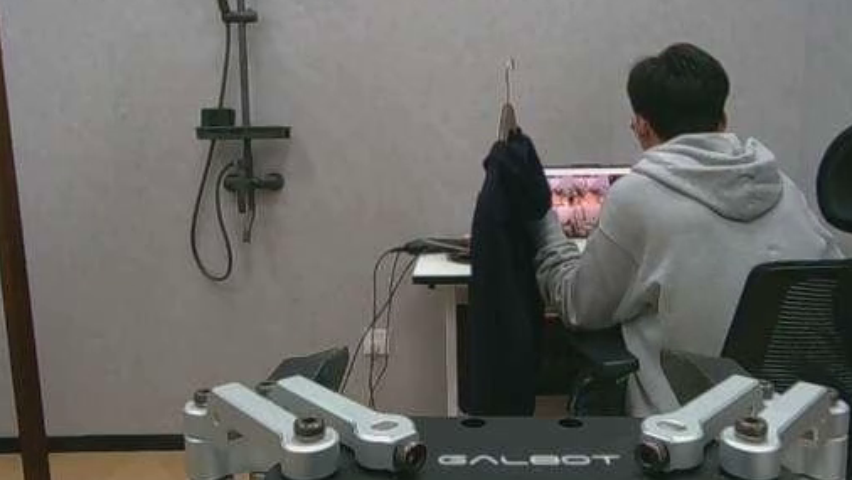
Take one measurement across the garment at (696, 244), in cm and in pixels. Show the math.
Actual size ≈ 45.9 cm
Edge pixels: (587, 328), (785, 177)
Size in the image = √((785 − 587)² + (328 − 177)²) = 249 px
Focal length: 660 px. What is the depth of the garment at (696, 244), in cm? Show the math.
Depth = focal length × actual size / size in the image = 660 × 45.9 / 249 = 121.7 cm
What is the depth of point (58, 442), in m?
2.296
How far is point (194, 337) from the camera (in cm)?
226.8
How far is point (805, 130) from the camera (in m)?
2.160
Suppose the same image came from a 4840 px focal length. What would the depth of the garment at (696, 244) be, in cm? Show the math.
Depth = focal length × actual size / size in the image = 4840 × 45.9 / 249 = 892.2 cm
